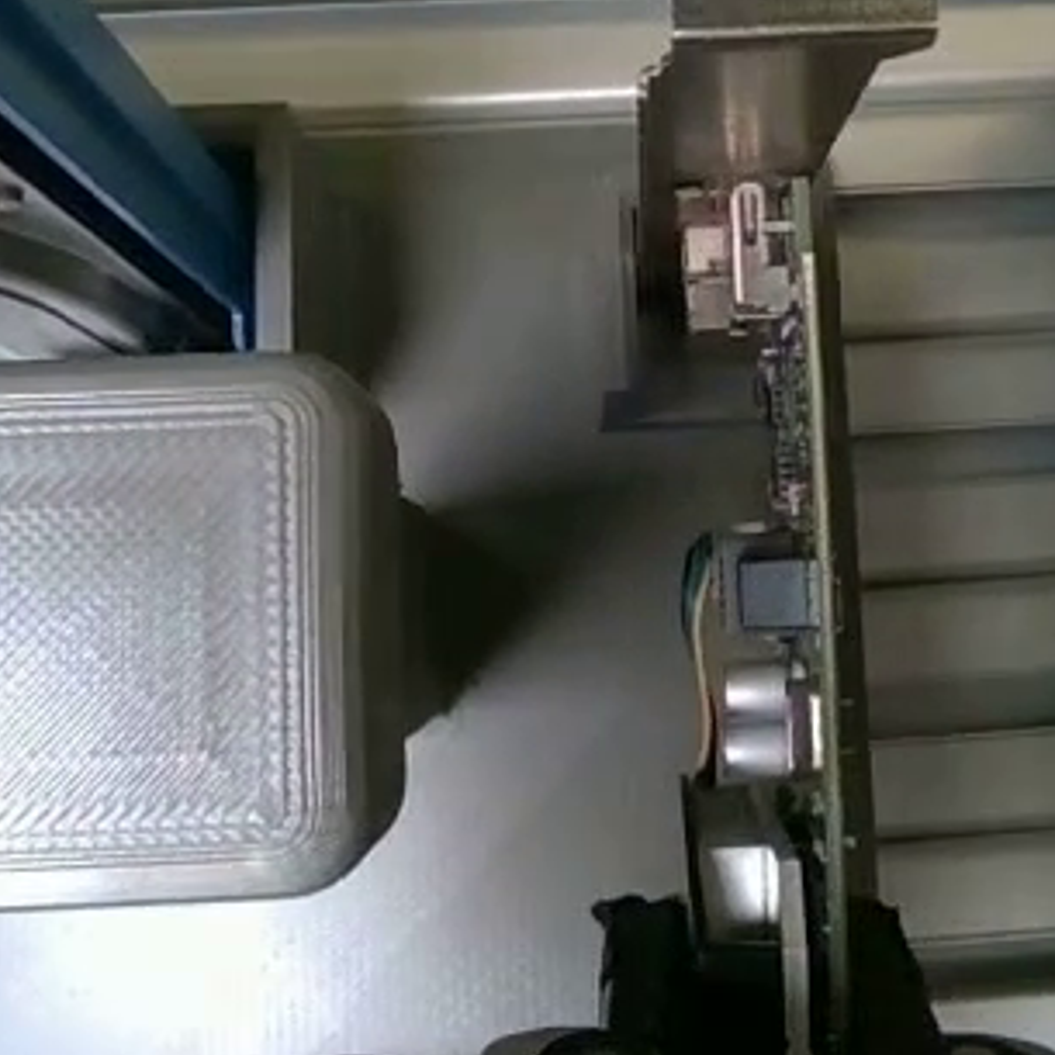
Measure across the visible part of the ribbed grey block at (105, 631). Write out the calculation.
Actual size ≈ 2.8 cm
Endpoints: (96, 361), (116, 904)
Apparent size = √((116 − 96)² + (904 − 361)²) = 543 px
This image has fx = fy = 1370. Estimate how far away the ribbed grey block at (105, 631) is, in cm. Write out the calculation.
Distance from the camera = focal length × actual size ÷ apparent size = 1370 × 2.8 ÷ 543 = 7.1 cm
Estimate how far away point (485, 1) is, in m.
0.227
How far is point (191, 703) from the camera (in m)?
0.068
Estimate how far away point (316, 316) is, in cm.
18.8
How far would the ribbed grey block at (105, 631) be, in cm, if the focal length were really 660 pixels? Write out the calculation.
Distance from the camera = focal length × actual size ÷ apparent size = 660 × 2.8 ÷ 543 = 3.4 cm
